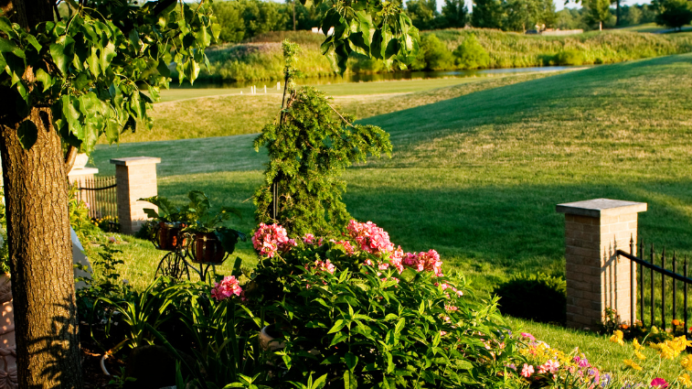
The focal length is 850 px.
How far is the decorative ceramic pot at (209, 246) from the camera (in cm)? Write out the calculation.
Edges: (210, 232), (210, 264)
Physical size ≈ 20.6 cm
Size in the image = 264 − 232 = 32 px
Distance = focal length × physical size / size in the image = 850 × 20.6 / 32 = 547.2 cm
